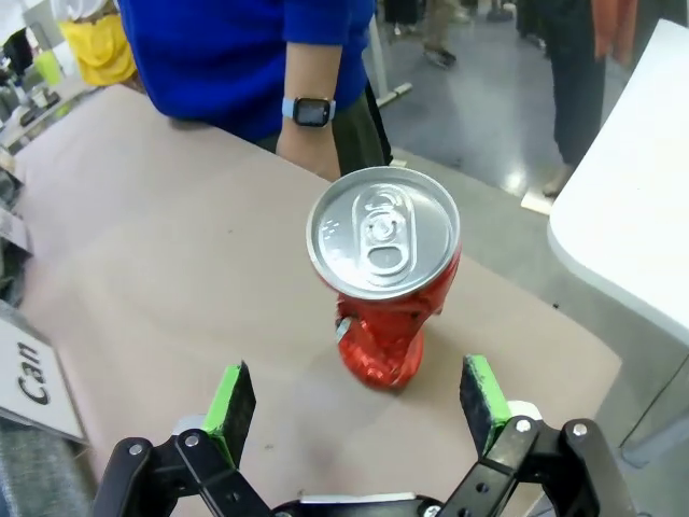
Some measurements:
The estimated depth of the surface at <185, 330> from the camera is 27.0 centimetres.
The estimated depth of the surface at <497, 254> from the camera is 138.4 centimetres.
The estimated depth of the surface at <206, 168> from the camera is 41.4 centimetres.
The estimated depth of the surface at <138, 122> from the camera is 58.3 centimetres.
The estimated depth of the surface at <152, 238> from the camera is 35.2 centimetres.
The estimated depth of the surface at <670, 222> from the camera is 25.2 centimetres.
